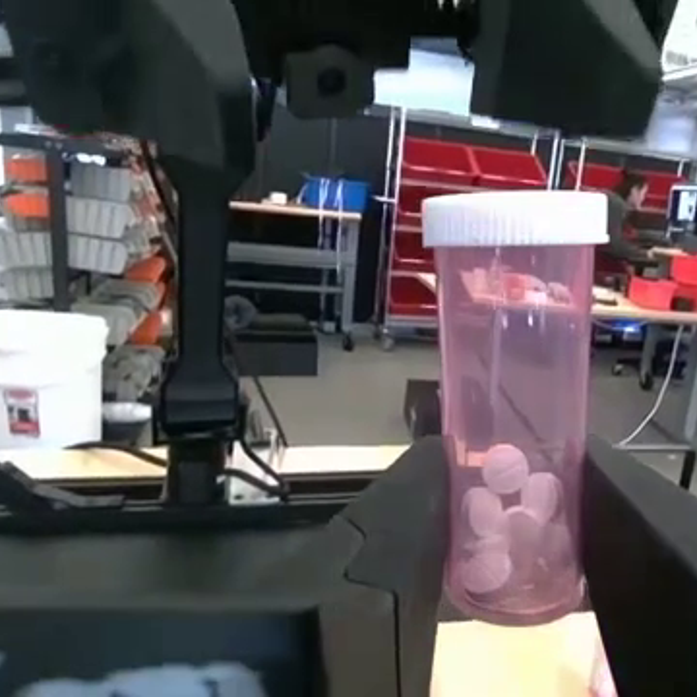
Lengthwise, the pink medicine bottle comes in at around 6.3 cm.
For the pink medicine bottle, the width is 2.2 cm.
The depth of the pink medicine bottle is 9.0 cm.
